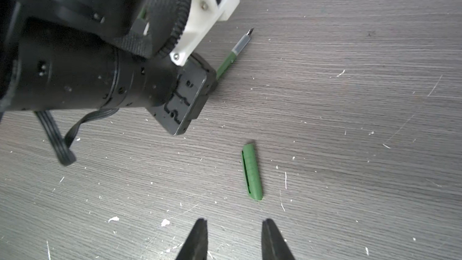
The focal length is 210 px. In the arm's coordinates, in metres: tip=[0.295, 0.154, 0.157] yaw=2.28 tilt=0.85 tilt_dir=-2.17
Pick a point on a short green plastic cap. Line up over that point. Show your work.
Short green plastic cap: at (251, 171)
Going straight down, the gripper lands at: (275, 207)
Gap right in the image ~ -0.024 m
Gap up in the image ~ 0.035 m
Image right, in the arm's axes = (cos(yaw), sin(yaw)) = (cos(2.28), sin(2.28)) = (-0.651, 0.759)
Image up, in the arm's axes = (-sin(yaw), cos(yaw)) = (-0.759, -0.651)
Move = gap right * image right + gap up * image up = -0.024 * (-0.651, 0.759) + 0.035 * (-0.759, -0.651) = (-0.011, -0.041) m
Goal = tip + move = (0.295, 0.154) + (-0.011, -0.041) = (0.284, 0.113) m
Distance to move = sqrt((-0.011)**2 + (-0.041)**2) = 0.042 m
Lined up before moving (within 0.02 m)? 0.042 >= 0.02, so no
